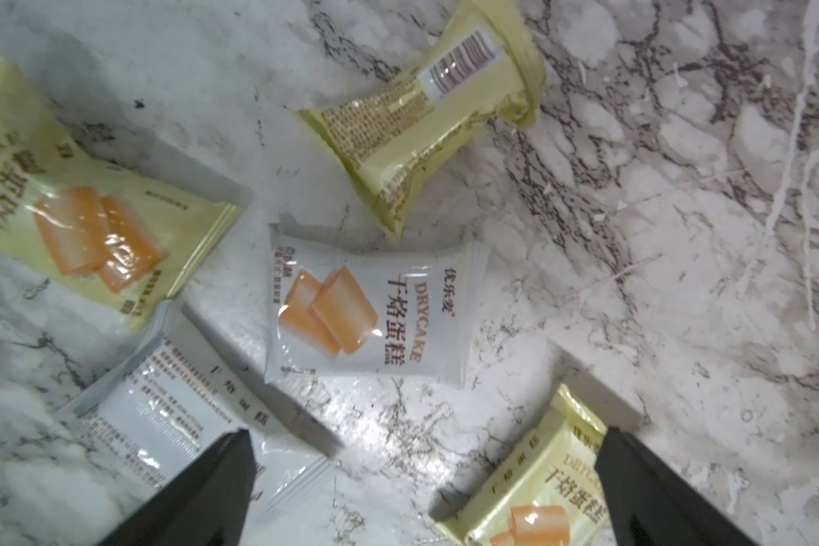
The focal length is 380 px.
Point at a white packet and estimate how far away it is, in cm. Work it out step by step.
Location: (380, 312)
Edge pixels: (271, 305), (474, 317)
Size in the image = sqrt((474 - 271)^2 + (317 - 305)^2) = 203 px
Actual size ≈ 7.3 cm
Depth = focal length * actual size / size in the image = 380 * 7.3 / 203 = 13.7 cm
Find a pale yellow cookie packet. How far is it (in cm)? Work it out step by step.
Location: (395, 133)
Edge pixels: (348, 174), (532, 39)
Size in the image = sqrt((532 - 348)^2 + (174 - 39)^2) = 228 px
Actual size ≈ 7.4 cm
Depth = focal length * actual size / size in the image = 380 * 7.4 / 228 = 12.3 cm
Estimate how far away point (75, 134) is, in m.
0.132
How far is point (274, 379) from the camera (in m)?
0.135
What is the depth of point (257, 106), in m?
0.137
